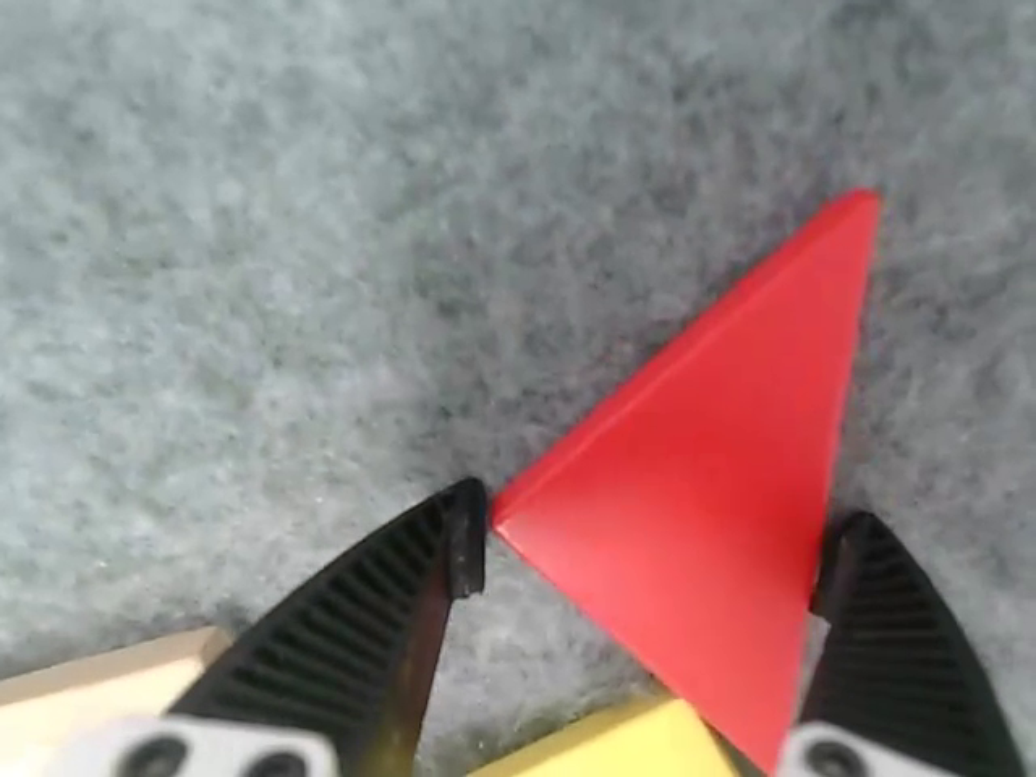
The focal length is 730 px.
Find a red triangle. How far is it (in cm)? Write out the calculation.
Pixel: (670, 513)
Edge pixels: (565, 436), (827, 482)
Apparent span = √((827 - 565)² + (482 - 436)²) = 266 px
Real span ≈ 3.8 cm
Distance from the camera = focal length · real span / apparent span = 730 · 3.8 / 266 = 10.4 cm
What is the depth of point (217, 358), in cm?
11.5
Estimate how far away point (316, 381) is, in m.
0.11
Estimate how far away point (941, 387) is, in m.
0.10
